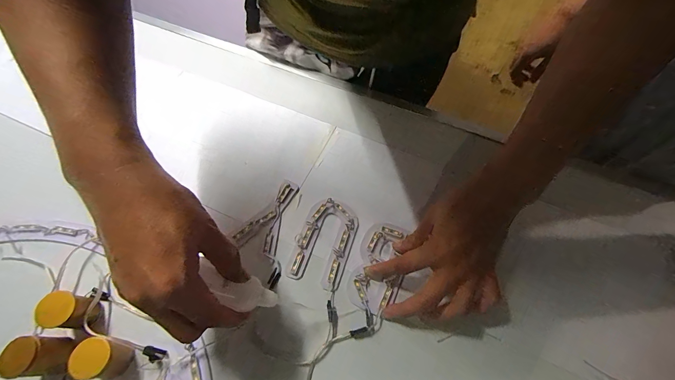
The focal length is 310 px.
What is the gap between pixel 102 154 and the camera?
0.21 m

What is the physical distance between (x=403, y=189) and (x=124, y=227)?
319 millimetres

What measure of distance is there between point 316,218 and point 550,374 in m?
0.30

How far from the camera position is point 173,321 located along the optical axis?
224mm

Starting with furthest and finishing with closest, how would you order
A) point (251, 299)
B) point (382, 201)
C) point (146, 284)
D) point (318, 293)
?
point (382, 201) → point (318, 293) → point (251, 299) → point (146, 284)

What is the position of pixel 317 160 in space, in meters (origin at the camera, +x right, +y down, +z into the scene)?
(-0.029, -0.042, 0.441)

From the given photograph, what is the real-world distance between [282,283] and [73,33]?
0.926ft

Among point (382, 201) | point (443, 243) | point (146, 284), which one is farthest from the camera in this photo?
point (382, 201)

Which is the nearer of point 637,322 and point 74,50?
point 74,50

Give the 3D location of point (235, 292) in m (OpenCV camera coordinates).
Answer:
(-0.088, 0.089, 0.270)

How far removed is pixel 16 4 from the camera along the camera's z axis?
0.21 m

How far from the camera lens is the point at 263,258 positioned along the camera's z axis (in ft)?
1.20

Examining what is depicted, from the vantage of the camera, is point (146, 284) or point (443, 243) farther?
point (443, 243)

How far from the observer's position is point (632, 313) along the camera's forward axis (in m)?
0.36

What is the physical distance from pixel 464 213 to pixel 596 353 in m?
0.21

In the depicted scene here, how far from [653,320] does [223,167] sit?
55.3 cm

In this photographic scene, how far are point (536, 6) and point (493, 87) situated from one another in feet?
0.70

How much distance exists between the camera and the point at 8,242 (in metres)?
0.37

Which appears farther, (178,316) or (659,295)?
(659,295)

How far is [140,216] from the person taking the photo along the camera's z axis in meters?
0.21

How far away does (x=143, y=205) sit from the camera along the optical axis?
211 mm

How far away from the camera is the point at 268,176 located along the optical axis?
1.424ft

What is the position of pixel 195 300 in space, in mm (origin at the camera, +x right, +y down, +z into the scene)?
(-103, 80, 225)
